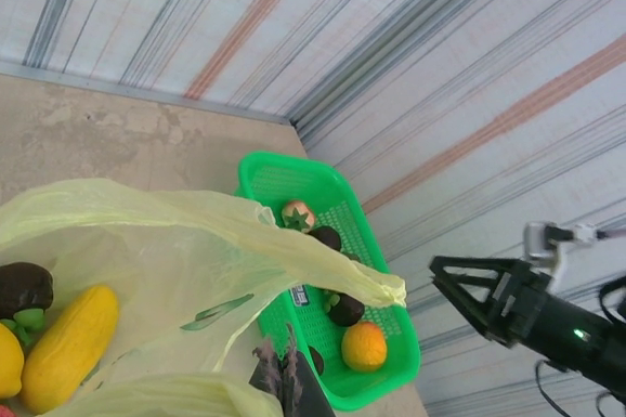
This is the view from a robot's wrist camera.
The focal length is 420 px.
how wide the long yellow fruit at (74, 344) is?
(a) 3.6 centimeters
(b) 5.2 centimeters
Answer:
(b)
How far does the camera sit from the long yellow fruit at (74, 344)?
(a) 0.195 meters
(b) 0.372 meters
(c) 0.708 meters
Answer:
(b)
